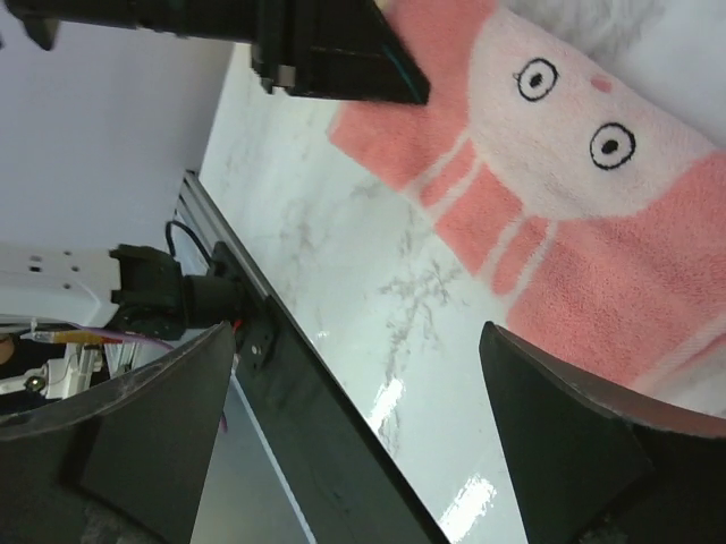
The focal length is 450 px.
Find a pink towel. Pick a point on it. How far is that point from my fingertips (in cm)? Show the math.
Where the fingertips would meet: pixel (355, 335), depth ~ 14.9 cm
Pink towel: pixel (568, 192), depth ~ 22.2 cm
Forward = object depth - fingertip depth = 22.2 - 14.9 = 7.3 cm
Right of the fingertips ~ 10.7 cm
Down from the fingertips ~ -6.2 cm
Straight-line distance = sqrt(forward**2 + right**2 + down**2) = sqrt(7.3**2 + 10.7**2 + (-6.2)**2) = 14.4 cm
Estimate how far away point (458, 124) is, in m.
0.26
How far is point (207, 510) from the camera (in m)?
0.57
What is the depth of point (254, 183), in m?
0.54
